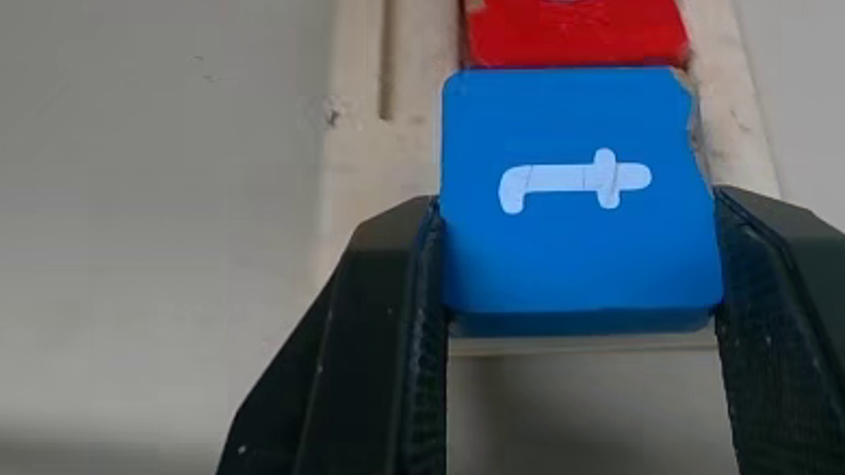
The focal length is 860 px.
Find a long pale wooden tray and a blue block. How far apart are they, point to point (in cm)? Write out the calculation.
Long pale wooden tray: at (397, 48), depth ≈ 12.8 cm
Blue block: at (575, 189), depth ≈ 9.4 cm
Offset in the image plane ≈ 3.0 cm
Depth offset = 12.8 − 9.4 = 3.4 cm
Total distance = √(offset in the image plane² + depth offset²) = √(3.0² + 3.4²) = 4.5 cm
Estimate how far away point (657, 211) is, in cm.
9.3
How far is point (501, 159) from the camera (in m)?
0.097
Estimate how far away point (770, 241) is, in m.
0.080
